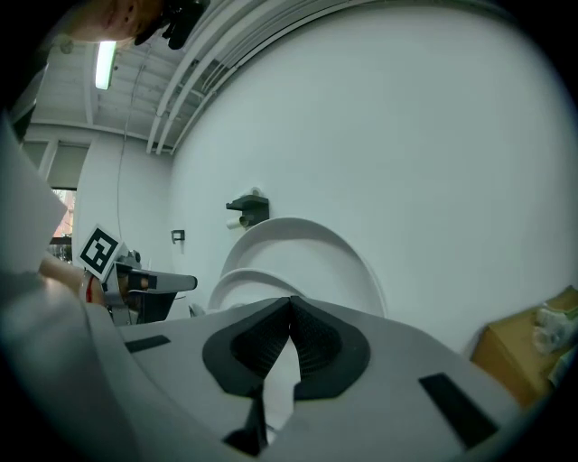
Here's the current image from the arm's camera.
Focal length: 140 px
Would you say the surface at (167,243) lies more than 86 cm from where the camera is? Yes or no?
yes
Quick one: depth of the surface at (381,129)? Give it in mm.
300 mm from the camera.
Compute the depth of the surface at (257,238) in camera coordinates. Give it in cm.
The camera is 28.8 cm from the surface at (257,238).
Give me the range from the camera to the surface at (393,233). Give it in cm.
Around 29.9 cm.
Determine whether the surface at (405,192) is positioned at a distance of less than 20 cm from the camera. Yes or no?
no
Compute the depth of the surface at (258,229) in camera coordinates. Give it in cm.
Depth: 27.5 cm.
